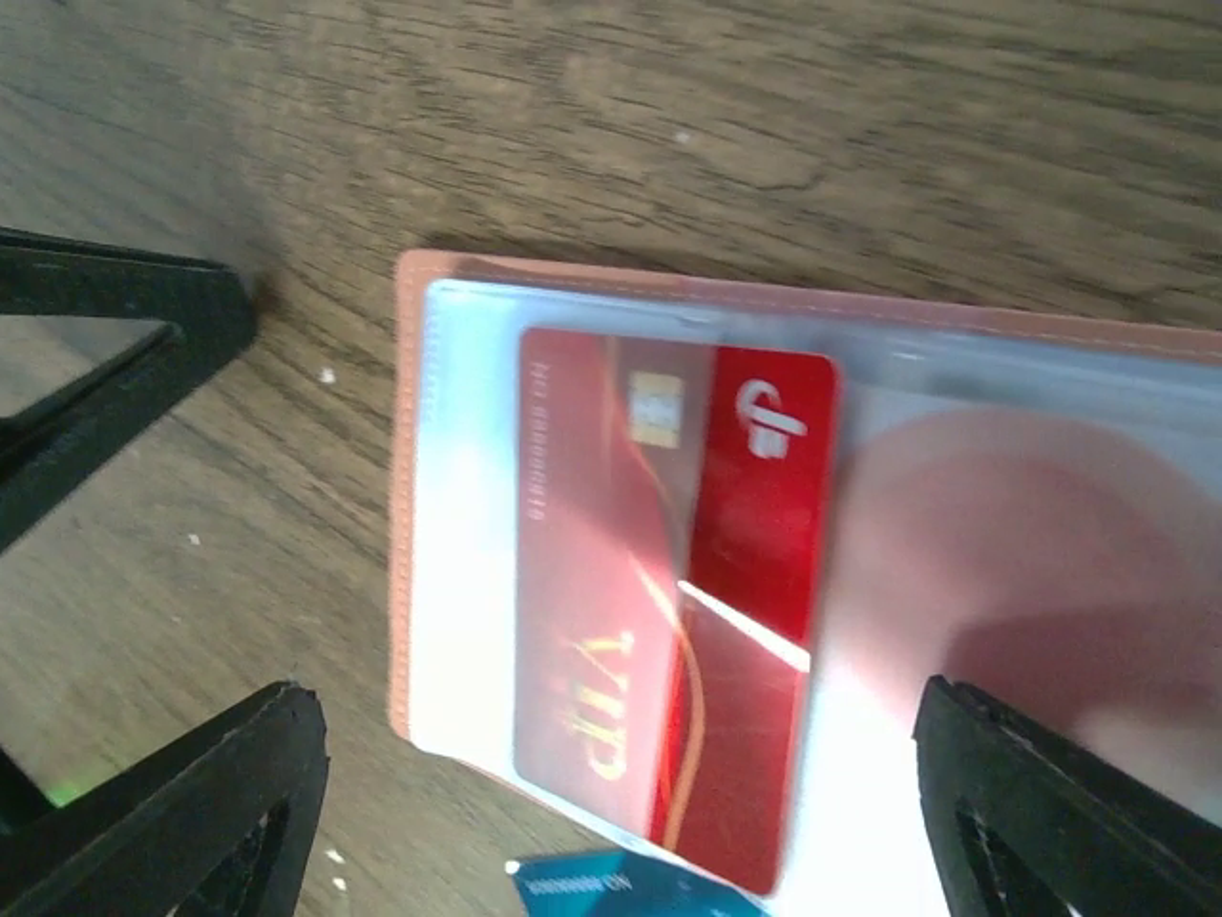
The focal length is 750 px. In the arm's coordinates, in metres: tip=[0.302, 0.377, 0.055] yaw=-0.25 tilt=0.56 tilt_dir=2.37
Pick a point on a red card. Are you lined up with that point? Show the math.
Red card: pixel (676, 459)
Going straight down, the gripper lands at: (695, 653)
Gap right in the picture ≈ -0.004 m
Gap up in the picture ≈ 0.031 m
Picture right, in the arm's axes = (cos(yaw), sin(yaw)) = (cos(-0.25), sin(-0.25)) = (0.969, -0.247)
Picture up, in the arm's axes = (-sin(yaw), cos(yaw)) = (0.247, 0.969)
Move = gap right * picture right + gap up * picture up = -0.004 * (0.969, -0.247) + 0.031 * (0.247, 0.969) = (0.004, 0.031) m
Goal = tip + move = (0.302, 0.377) + (0.004, 0.031) = (0.306, 0.408) m
Length of the move = sqrt(0.004^2 + 0.031^2) = 0.031 m
Lined up (within 0.02 m)? 0.031 >= 0.02, so no
